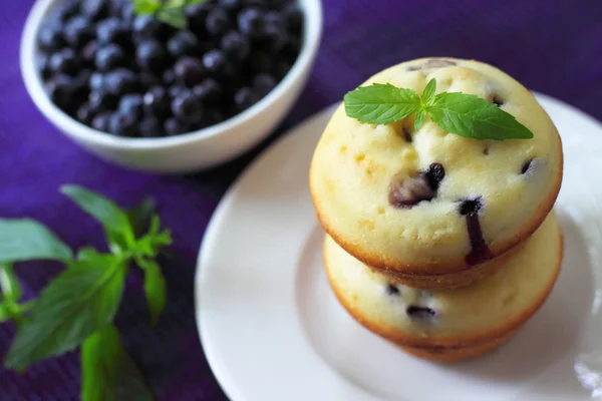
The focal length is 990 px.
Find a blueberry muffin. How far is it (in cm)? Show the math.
Location: (435, 178)
Opposite edges: (317, 211), (560, 146)
Span in the image = √((560 - 317)² + (211 - 146)²) = 252 px
Physical span ≈ 7.0 cm
Depth = focal length × physical span / span in the image = 990 × 7.0 / 252 = 27.5 cm
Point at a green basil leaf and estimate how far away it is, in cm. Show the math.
Location: (68, 312)
Opposite edges: (6, 366), (121, 265)
Span in the image = √((121 - 6)² + (366 - 265)²) = 153 px
Physical span ≈ 5.0 cm
Depth = focal length × physical span / span in the image = 990 × 5.0 / 153 = 32.4 cm
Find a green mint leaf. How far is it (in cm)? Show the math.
Location: (475, 117)
Opposite edges: (428, 106), (532, 134)
Span in the image = √((532 - 428)² + (134 - 106)²) = 108 px
Physical span ≈ 2.9 cm
Depth = focal length × physical span / span in the image = 990 × 2.9 / 108 = 26.6 cm
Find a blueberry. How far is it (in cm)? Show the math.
Location: (409, 190)
Opposite edges: (388, 195), (435, 190)
Span in the image = √((435 - 388)² + (195 - 190)²) = 47 px
Physical span ≈ 1.3 cm
Depth = focal length × physical span / span in the image = 990 × 1.3 / 47 = 27.4 cm
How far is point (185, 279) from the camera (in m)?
0.36
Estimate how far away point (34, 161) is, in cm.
41.1
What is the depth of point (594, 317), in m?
0.31
